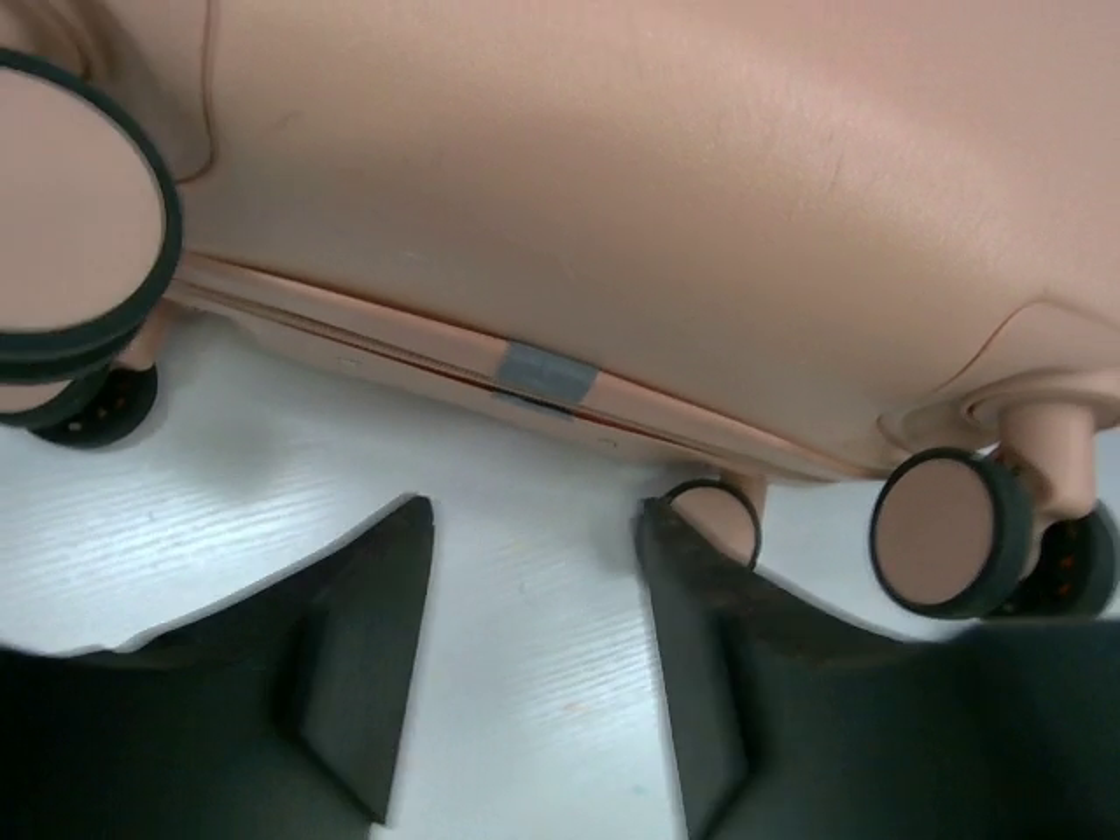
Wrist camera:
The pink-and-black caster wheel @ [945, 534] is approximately 4.8 cm in width.
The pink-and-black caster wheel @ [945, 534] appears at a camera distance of 20.7 cm.
